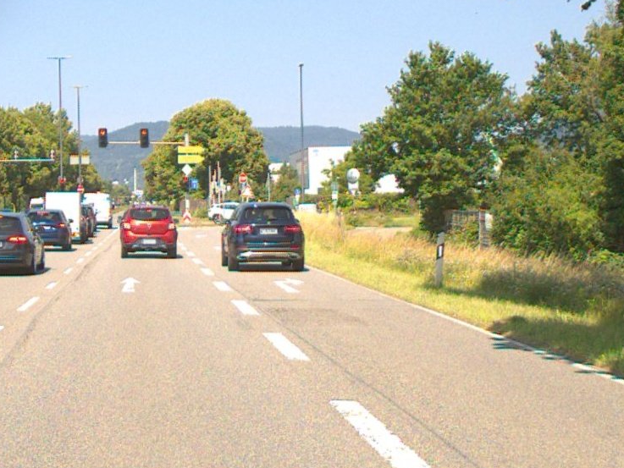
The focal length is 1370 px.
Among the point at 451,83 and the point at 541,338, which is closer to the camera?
the point at 541,338

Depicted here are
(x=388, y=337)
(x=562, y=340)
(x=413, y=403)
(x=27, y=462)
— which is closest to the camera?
(x=27, y=462)

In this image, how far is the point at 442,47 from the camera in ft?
222

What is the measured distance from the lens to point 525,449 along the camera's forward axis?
29.4 ft

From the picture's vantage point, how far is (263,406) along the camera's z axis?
1059 centimetres

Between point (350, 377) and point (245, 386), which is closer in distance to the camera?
point (245, 386)

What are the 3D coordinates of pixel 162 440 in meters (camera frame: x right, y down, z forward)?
(-0.99, 1.30, 8.96)

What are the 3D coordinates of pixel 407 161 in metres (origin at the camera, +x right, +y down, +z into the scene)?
(4.51, -3.30, 65.81)

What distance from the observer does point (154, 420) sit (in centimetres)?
992

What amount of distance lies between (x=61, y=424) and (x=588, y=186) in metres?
38.4

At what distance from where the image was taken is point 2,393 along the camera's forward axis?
1094cm

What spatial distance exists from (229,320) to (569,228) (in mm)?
29449

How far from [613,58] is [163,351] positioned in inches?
1294

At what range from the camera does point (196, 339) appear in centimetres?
1569

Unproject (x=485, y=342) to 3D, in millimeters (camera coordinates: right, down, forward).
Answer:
(1974, 1184, 15993)

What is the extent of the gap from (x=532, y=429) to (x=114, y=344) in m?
6.48

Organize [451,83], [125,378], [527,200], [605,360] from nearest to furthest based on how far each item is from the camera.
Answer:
[125,378] → [605,360] → [527,200] → [451,83]

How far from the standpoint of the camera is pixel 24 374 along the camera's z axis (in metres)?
12.2

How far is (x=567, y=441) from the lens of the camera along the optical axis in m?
9.26

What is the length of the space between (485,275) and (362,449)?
18.8 meters

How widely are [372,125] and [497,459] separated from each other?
5817cm

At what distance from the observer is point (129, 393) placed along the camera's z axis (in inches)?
437

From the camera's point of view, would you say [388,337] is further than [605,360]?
Yes
